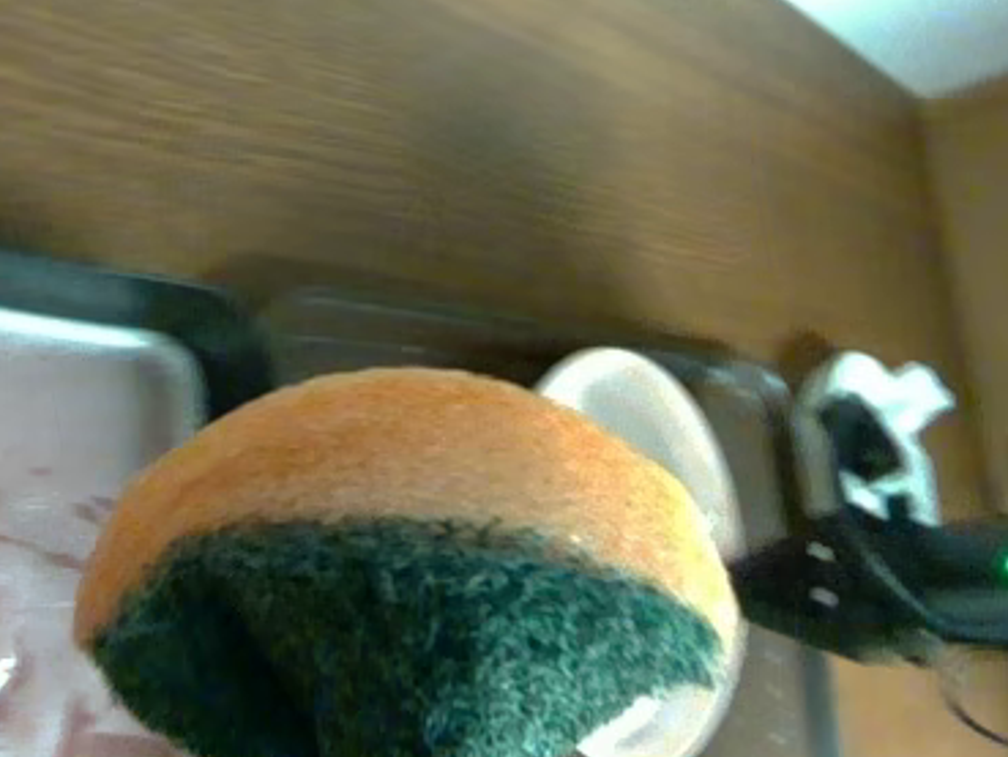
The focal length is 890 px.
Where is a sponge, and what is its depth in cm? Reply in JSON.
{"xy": [405, 569], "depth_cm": 6.8}
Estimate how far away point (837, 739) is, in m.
0.543
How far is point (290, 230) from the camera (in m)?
0.321
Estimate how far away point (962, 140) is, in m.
0.930
